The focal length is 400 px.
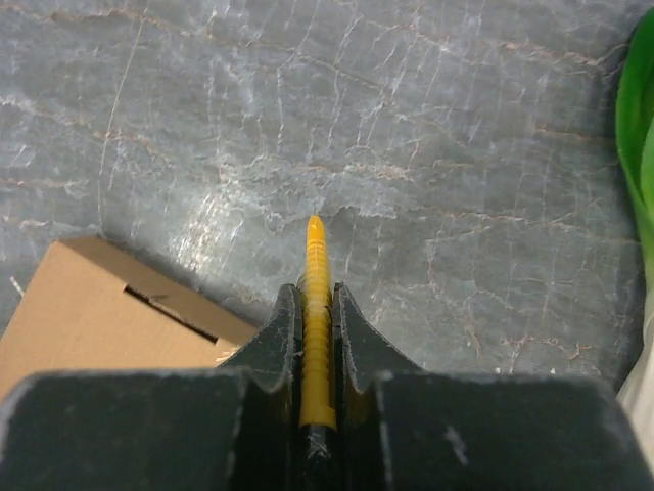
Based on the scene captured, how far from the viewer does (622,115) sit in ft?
0.612

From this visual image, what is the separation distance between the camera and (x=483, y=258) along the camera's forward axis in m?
0.217

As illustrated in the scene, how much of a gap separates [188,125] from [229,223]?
0.055 metres

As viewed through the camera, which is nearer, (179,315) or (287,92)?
(179,315)

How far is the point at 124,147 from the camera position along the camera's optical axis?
0.210 meters

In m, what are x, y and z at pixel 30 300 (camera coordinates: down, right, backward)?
(0.026, -0.140, -0.188)

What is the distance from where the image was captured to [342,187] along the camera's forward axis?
0.213m

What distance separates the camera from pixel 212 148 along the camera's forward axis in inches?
8.28

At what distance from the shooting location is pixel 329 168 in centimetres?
21.1

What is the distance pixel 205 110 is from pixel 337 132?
2.75 inches

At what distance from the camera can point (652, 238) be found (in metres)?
0.191

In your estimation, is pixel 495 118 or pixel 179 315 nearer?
pixel 179 315

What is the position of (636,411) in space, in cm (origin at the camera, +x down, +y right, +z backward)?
(8.3, 15.5, -19.8)

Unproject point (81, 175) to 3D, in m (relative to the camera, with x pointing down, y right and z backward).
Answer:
(-0.038, -0.131, -0.212)

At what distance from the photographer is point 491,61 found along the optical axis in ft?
0.673

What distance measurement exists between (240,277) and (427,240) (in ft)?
0.339

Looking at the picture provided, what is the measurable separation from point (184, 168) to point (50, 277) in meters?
0.082

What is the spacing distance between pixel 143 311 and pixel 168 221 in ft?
0.172

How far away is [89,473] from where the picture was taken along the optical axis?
0.125ft

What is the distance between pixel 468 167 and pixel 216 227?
0.138 metres

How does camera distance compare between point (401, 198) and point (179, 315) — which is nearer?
point (179, 315)
